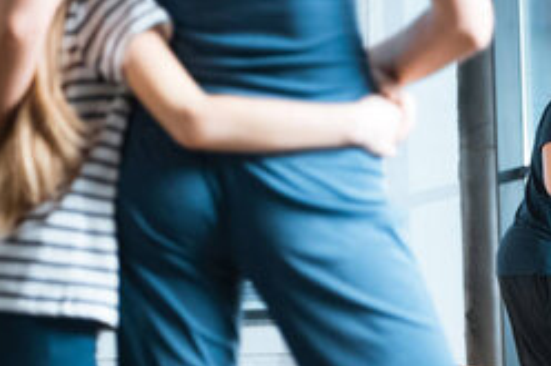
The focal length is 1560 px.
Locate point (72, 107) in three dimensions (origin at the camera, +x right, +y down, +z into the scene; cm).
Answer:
(-17, -7, 137)

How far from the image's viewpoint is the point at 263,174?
1294 mm

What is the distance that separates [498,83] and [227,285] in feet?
20.2

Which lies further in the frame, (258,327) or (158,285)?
(258,327)

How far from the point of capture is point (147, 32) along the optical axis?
4.33ft

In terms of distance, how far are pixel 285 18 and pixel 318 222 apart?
6.8 inches

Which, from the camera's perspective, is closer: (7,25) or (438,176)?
(7,25)

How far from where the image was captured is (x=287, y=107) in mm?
1297

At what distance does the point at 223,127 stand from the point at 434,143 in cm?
641

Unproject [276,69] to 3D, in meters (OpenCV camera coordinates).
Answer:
(0.00, -0.10, 1.32)

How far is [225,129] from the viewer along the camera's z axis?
4.20 feet

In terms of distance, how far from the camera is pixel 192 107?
1277mm

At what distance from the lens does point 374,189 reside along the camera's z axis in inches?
53.0

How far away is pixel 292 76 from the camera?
4.33ft

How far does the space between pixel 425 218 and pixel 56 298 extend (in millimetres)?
6384

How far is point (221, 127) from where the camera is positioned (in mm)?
1279

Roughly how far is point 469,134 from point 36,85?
250 inches

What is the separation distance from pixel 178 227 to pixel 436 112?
20.9ft

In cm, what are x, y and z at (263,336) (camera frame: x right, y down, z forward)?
(-6, 74, 754)

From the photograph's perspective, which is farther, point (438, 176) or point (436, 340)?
point (438, 176)

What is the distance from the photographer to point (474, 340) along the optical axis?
24.9 feet
